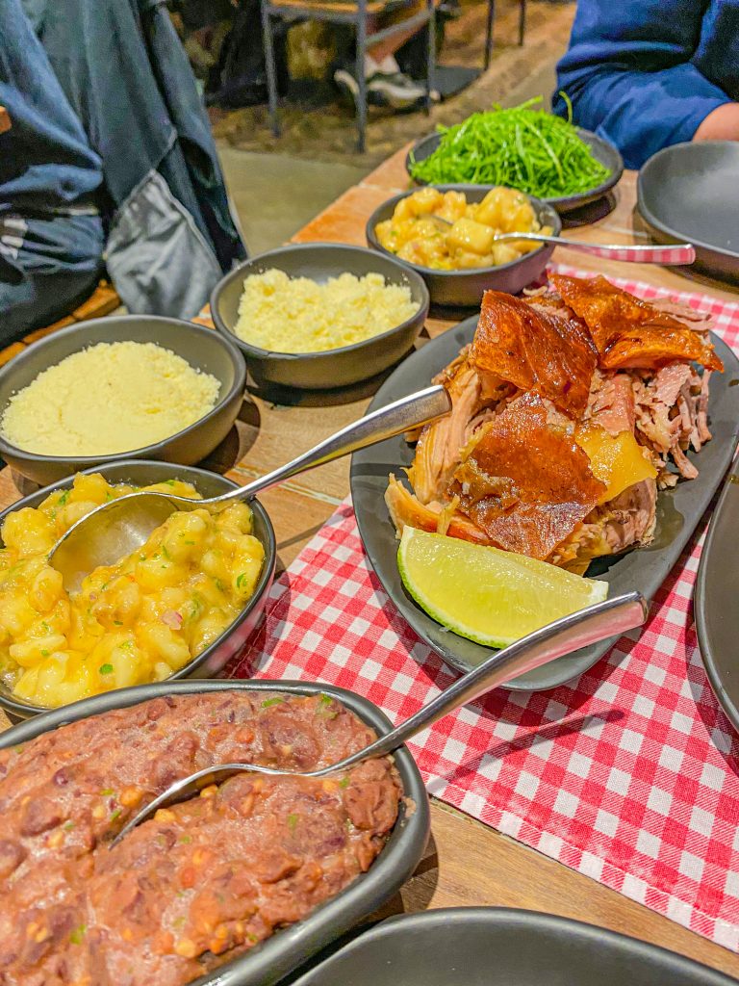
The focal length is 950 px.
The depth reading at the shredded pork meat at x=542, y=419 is 392 millimetres.
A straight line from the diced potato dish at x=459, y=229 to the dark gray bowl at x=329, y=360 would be 132 millimetres long.
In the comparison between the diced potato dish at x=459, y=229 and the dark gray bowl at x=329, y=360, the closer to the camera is the dark gray bowl.
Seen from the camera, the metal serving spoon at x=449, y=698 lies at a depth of 313 millimetres.
